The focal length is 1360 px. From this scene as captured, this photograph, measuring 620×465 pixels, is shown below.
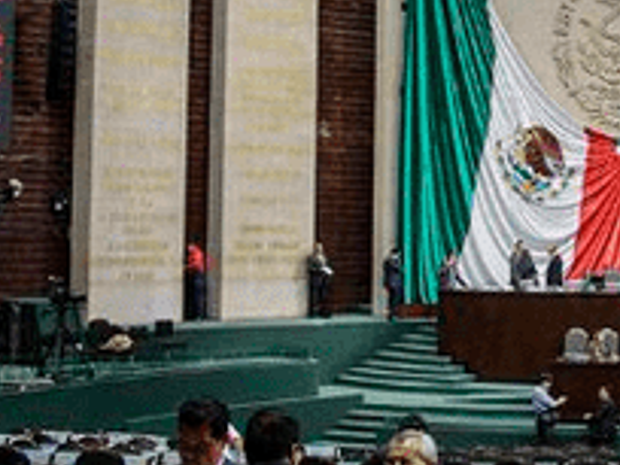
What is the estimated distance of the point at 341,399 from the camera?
1748cm

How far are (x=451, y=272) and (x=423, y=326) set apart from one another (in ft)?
3.47

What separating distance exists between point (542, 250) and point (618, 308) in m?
4.90

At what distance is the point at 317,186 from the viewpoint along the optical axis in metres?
21.4

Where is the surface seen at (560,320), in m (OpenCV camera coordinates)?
(3.19, 1.14, 17.22)

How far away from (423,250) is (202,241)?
132 inches

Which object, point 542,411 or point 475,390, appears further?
point 475,390

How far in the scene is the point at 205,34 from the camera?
2082cm

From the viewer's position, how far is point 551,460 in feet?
33.7

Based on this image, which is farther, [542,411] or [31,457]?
[542,411]

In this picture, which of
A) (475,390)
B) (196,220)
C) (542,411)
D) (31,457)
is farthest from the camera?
(196,220)

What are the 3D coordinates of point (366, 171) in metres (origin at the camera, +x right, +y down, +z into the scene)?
(0.90, -0.97, 21.82)

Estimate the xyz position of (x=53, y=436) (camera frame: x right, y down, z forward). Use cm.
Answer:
(-216, 175, 1246)

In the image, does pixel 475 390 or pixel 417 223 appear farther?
pixel 417 223

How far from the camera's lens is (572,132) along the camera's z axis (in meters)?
22.0

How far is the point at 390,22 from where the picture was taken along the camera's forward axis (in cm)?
2162

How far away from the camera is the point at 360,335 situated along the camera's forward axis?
19810mm

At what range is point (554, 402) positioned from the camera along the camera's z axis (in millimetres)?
14497

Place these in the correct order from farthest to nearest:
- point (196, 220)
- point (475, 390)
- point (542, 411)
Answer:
point (196, 220) > point (475, 390) > point (542, 411)

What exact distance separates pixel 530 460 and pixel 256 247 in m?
10.9

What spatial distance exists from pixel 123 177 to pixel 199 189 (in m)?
1.43

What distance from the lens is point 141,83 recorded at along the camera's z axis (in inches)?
783

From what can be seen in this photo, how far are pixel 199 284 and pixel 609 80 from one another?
764 cm
